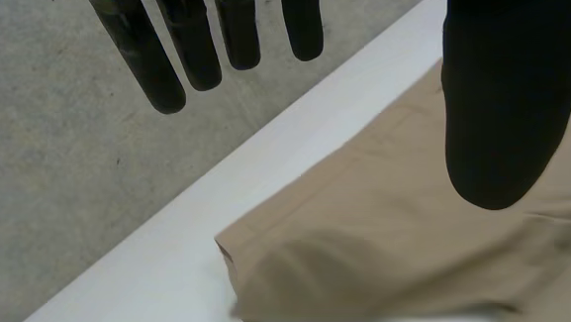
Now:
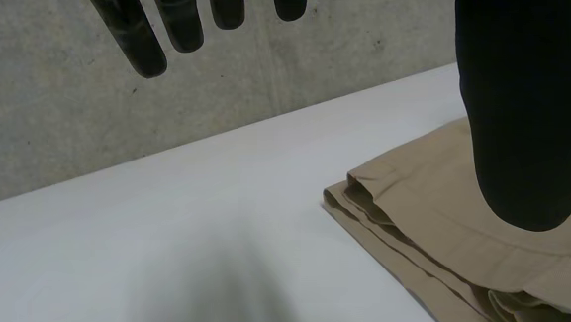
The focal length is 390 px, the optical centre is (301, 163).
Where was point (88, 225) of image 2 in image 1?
[130, 302]
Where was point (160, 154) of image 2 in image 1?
[165, 209]
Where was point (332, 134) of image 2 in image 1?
[315, 130]
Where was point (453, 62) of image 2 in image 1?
[398, 19]
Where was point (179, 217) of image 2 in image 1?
[211, 263]
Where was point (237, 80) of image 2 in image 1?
[208, 114]
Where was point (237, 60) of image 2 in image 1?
[202, 95]
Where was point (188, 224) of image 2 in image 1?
[222, 266]
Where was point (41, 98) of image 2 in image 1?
[35, 202]
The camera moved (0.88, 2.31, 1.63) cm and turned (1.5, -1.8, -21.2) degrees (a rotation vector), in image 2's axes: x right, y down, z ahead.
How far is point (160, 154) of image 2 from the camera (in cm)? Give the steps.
In image 1: (165, 209)
Lens distortion: small
Without the rotation = (165, 209) rotated by (-1.5, 1.8, 21.2) degrees = (169, 169)
Parallax in y = 169 - 154 = 15 px
Pixels from centre = 169 - 163 = 6 px
Depth = (focal length * move down - pixels from centre * move ahead) / parallax = (390 * 2.31 - 6 * 1.63) / 15 = (900.9 - 9.78) / 15 = 891.12 / 15 = 59.4 cm
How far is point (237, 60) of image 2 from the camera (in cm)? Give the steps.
In image 1: (202, 95)
Lens distortion: small
Without the rotation = (202, 95) rotated by (-1.5, 1.8, 21.2) degrees = (244, 77)
Parallax in y = 77 - 60 = 17 px
Pixels from centre = 77 - 163 = -86 px
Depth = (focal length * move down - pixels from centre * move ahead) / parallax = (390 * 2.31 - (-86) * 1.63) / 17 = (900.9 - (-140.18)) / 17 = 1041.08 / 17 = 61.2 cm
